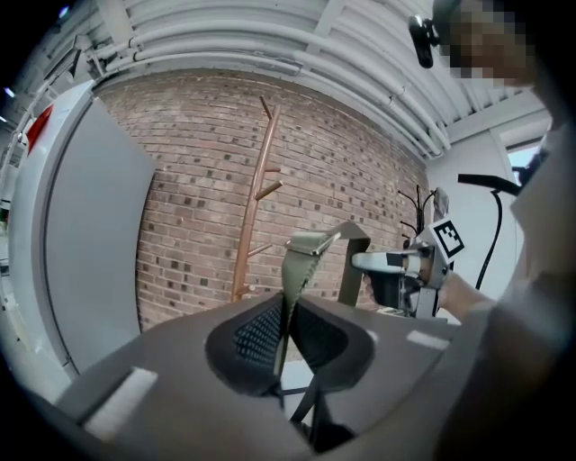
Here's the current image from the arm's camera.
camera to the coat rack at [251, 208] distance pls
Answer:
Approximately 15.1 inches
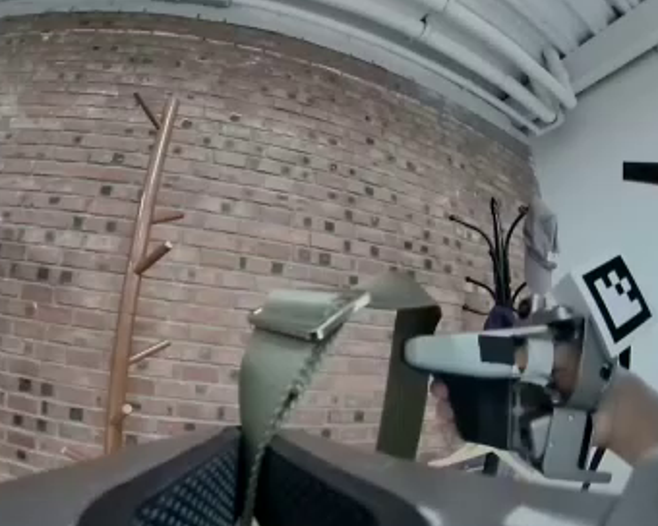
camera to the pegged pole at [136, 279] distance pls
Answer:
Approximately 17.6 inches
